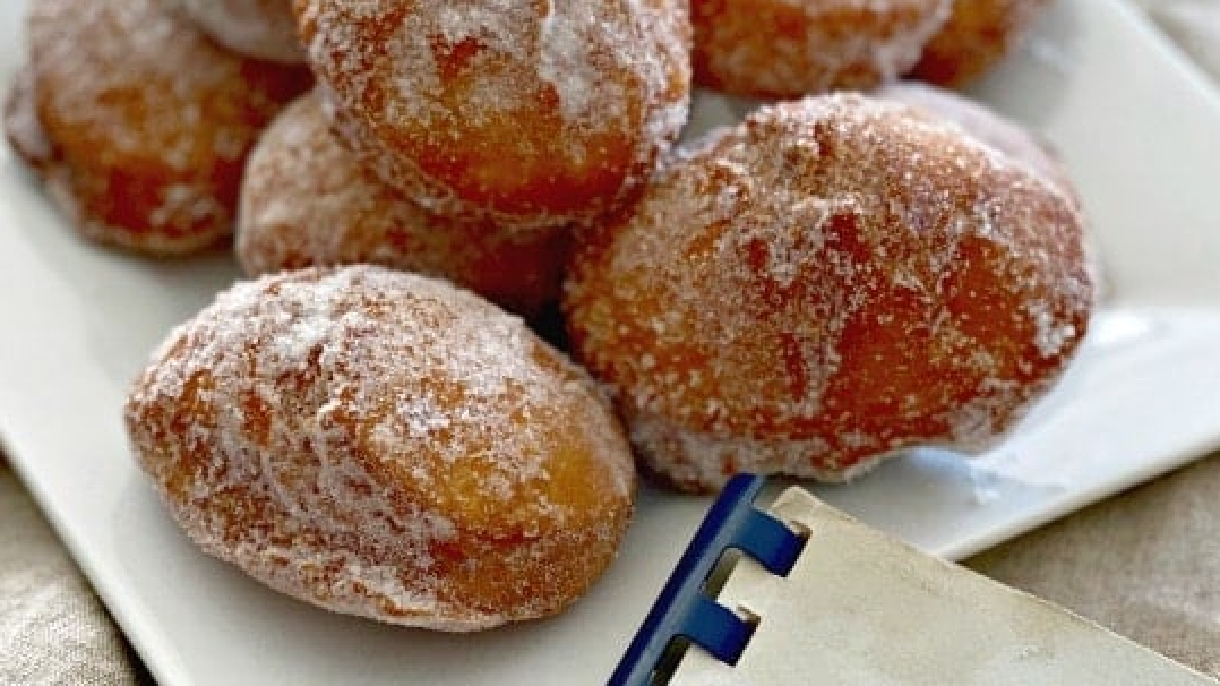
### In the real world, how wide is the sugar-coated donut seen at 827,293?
approximately 0.07 m

